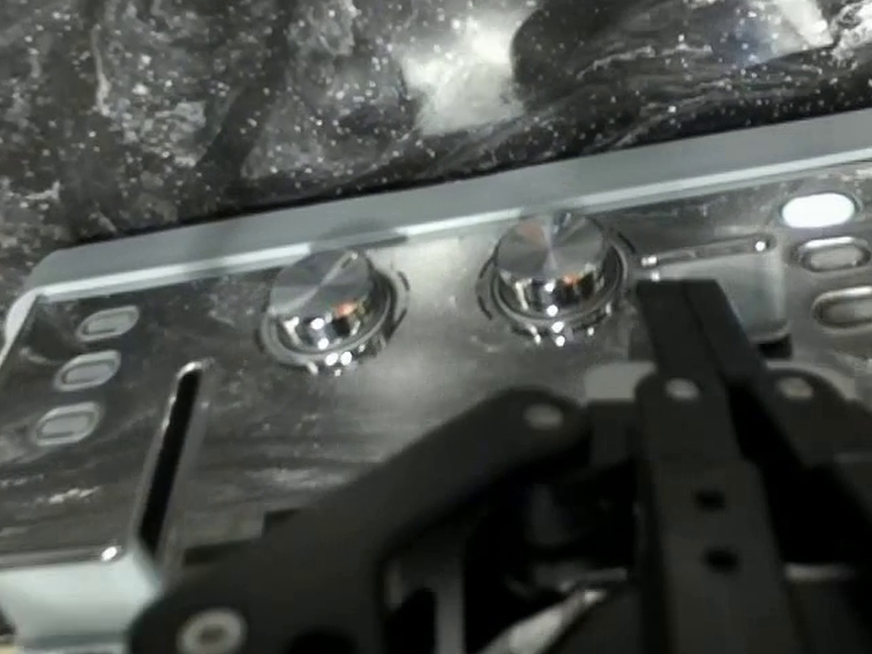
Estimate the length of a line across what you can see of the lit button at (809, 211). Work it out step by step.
True size ~ 1.8 cm
Edge pixels: (782, 216), (855, 205)
Apparent size = sqrt((855 - 782)**2 + (216 - 205)**2) = 74 px
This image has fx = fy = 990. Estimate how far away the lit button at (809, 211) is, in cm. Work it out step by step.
Depth = focal length * true size / apparent size = 990 * 1.8 / 74 = 24.1 cm
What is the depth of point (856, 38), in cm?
25.7
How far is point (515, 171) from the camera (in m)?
0.27
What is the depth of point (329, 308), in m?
0.24
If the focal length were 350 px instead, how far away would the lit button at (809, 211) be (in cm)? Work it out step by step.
Depth = focal length * true size / apparent size = 350 * 1.8 / 74 = 8.5 cm
